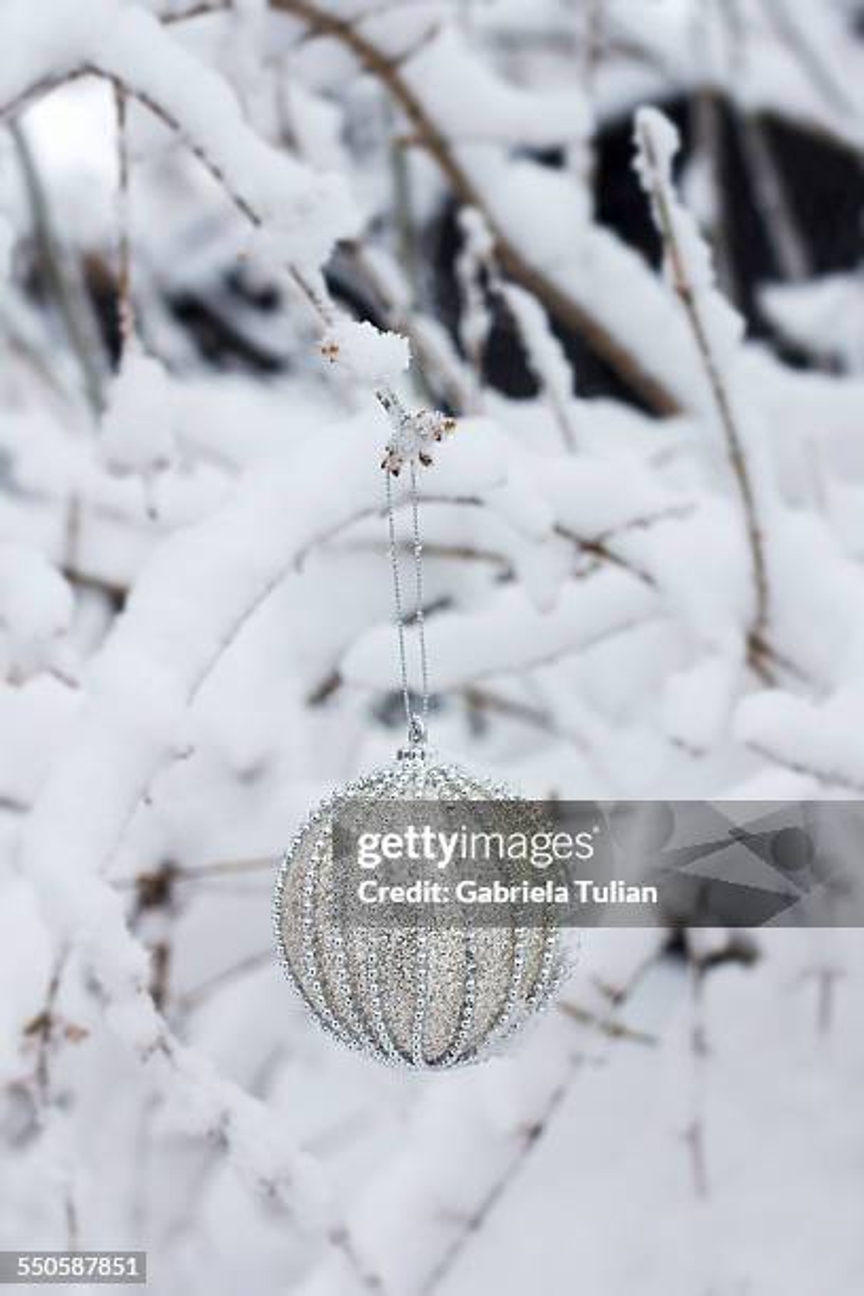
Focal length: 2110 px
In reality, the beaded hanging string near (390, 464) is 8 mm wide.
Measured along its longest side, the thin silver chain near (418, 608) is about 80 mm.
The width of the silver glittered ball near (409, 960) is 80 mm.
From where the picture was taken, the thin silver chain near (418, 608) is about 625 mm away.
At full length, the beaded hanging string near (390, 464) measures close to 93 mm.
Physically, the bare twig near (714, 380) is about 192 mm in length.
A string stretched from the thin silver chain near (418, 608) to the bare twig near (714, 380) would measure 177 mm.
Out of the beaded hanging string near (390, 464) and the bare twig near (714, 380), closest to the camera is the beaded hanging string.
